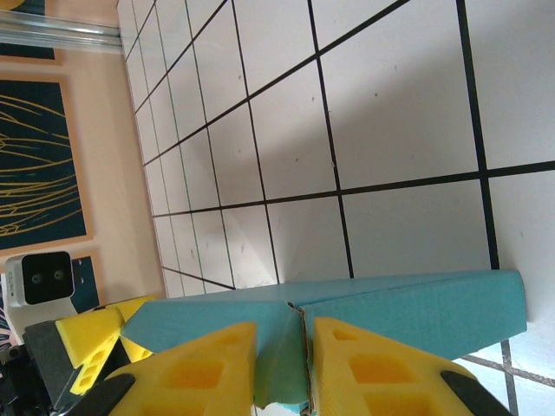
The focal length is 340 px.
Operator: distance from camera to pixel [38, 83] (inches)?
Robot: around 25.8 in
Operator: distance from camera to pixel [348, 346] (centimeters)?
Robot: around 7.3 cm
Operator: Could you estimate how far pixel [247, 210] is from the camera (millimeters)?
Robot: around 362 mm
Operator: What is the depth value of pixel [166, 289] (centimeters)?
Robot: around 68.0 cm
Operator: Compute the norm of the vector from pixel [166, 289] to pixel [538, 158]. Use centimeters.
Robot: around 65.4 cm
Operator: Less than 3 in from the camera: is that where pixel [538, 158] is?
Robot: nope
